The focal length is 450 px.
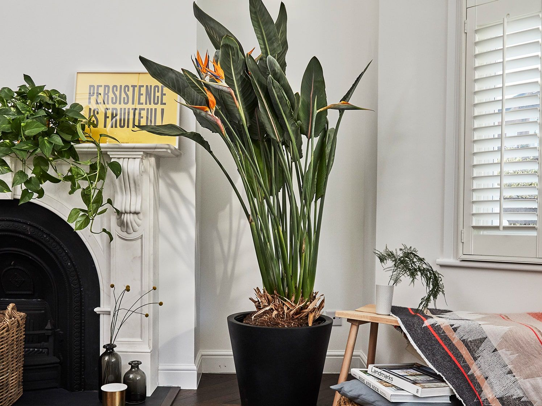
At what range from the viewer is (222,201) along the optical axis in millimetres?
2754

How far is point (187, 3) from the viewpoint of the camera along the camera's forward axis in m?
2.43

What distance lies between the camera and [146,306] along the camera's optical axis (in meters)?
2.29

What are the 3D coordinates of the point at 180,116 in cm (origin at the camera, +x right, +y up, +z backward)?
(-49, 47, -245)

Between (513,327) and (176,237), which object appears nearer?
(513,327)

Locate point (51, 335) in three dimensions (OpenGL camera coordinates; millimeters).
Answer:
(-1134, -689, -2348)

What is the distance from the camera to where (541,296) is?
1.84m

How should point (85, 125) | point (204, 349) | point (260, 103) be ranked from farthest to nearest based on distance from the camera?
1. point (204, 349)
2. point (85, 125)
3. point (260, 103)

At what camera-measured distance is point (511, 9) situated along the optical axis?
195cm

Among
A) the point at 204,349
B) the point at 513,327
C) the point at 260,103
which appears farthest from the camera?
the point at 204,349

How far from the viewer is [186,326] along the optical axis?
7.89ft

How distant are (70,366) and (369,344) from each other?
1.50 metres

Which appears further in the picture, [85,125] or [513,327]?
[85,125]

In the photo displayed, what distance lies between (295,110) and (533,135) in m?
1.01

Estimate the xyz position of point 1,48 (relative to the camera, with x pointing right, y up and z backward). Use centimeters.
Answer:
(-145, 83, -245)

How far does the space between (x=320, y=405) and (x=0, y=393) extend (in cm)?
143

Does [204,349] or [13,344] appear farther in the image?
[204,349]

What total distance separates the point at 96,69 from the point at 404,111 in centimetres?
164

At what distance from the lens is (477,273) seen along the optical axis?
2025 mm

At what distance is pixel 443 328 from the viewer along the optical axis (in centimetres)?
159

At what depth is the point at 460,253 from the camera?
2.06 metres

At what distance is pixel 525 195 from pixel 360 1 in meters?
1.59

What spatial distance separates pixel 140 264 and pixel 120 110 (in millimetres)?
819
